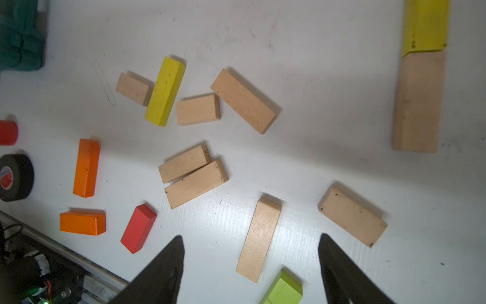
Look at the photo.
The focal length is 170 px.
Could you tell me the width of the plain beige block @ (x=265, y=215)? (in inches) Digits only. 1.2
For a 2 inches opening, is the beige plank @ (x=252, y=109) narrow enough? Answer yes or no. Yes
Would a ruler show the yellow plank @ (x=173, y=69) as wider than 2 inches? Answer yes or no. No
